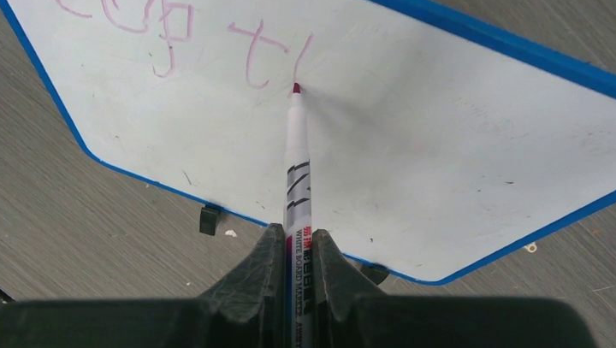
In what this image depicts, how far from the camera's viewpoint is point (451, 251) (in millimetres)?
249

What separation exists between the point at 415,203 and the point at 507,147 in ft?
0.220

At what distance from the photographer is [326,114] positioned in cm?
17.5

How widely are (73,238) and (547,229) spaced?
0.366 meters

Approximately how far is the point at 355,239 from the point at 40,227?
28.0 cm

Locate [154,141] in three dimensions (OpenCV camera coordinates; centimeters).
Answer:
(-10.2, -2.2, 24.7)

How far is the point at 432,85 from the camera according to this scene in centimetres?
14.4

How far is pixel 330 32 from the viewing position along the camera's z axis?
0.456ft

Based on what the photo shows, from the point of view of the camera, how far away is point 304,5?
133 millimetres

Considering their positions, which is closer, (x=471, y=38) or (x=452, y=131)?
(x=471, y=38)

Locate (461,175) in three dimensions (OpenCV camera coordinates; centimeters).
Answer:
(7.6, 0.1, 18.2)

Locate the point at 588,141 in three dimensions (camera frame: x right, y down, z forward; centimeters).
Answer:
(11.0, -1.3, 14.4)

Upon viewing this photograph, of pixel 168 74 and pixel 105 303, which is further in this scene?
pixel 168 74

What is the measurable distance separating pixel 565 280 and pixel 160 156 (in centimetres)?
35.5

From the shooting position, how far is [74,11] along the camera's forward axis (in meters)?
0.168

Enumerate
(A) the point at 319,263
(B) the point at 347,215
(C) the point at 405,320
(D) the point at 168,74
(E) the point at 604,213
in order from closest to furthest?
(C) the point at 405,320 < (A) the point at 319,263 < (D) the point at 168,74 < (B) the point at 347,215 < (E) the point at 604,213

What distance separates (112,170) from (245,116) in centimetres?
18.5

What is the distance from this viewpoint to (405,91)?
0.151m

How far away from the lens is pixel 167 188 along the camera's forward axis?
1.011 ft

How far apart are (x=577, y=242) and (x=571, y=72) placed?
26.0 centimetres

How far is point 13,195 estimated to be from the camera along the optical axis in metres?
0.323

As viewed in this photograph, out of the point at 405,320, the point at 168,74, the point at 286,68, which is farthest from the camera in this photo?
the point at 168,74
